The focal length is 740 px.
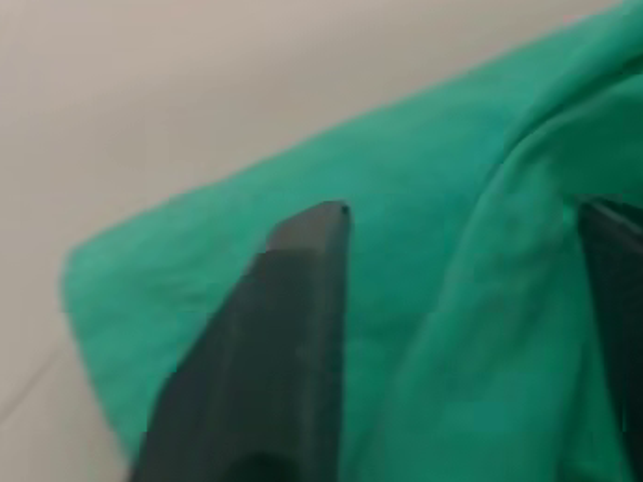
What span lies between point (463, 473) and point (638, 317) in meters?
0.03

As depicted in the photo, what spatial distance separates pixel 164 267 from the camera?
118mm

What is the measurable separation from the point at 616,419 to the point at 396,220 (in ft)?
0.13

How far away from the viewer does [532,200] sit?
3.45 inches

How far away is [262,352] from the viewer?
0.07m

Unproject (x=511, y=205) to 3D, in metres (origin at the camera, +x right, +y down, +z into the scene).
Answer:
(0.023, -0.004, 0.088)

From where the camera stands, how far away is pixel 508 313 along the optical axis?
0.290 feet

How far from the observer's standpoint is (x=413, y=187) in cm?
10.5

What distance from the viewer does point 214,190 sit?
125mm

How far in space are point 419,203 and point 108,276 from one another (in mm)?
51

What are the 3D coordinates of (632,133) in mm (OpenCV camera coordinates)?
(38, -13, 86)

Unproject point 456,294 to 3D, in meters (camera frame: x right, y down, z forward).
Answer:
(0.017, 0.006, 0.090)

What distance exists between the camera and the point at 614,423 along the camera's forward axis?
84 millimetres

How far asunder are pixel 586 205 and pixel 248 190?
0.188 feet

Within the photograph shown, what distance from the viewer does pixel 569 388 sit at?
8.8 cm

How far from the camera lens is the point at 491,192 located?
0.09 meters
